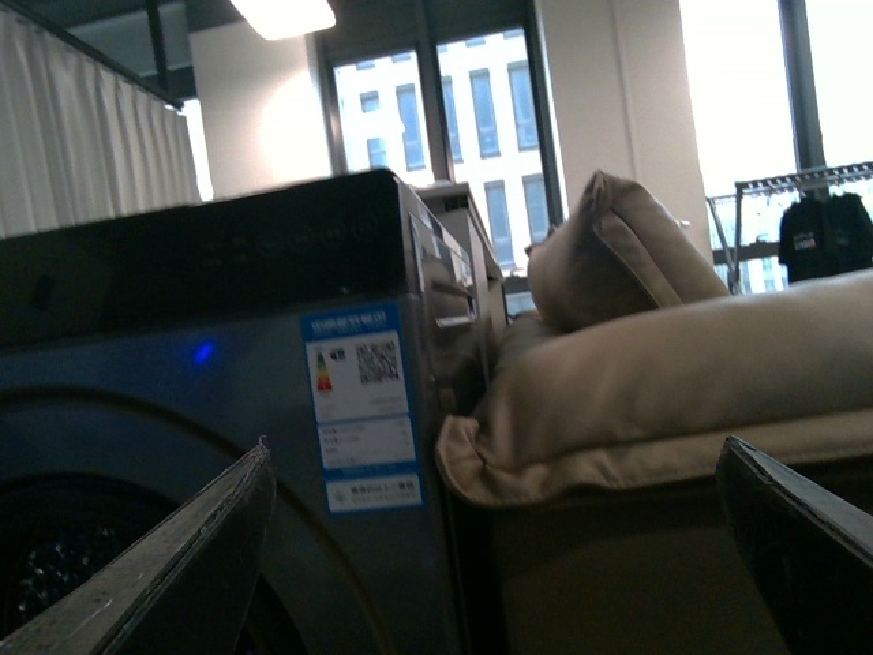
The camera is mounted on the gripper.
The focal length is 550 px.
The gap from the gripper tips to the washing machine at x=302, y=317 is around 0.270 m.
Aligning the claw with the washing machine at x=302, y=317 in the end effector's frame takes 0.096 m to the left and 0.096 m down.
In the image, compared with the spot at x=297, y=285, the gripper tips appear lower.
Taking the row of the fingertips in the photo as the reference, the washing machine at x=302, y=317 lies above it.
